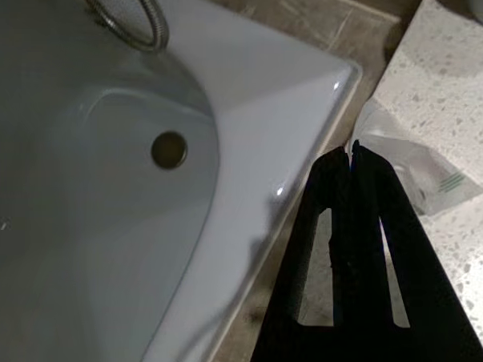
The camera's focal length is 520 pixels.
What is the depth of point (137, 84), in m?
1.065
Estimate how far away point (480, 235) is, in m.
0.323
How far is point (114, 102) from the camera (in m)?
1.094
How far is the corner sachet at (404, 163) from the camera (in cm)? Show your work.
Real size: about 8.1 cm
Edge pixels: (356, 123), (457, 206)
Size in pixels = sqrt((457 - 356)^2 + (206 - 123)^2) = 131 px
Depth = focal length * real size / size in pixels = 520 * 8.1 / 131 = 32.2 cm
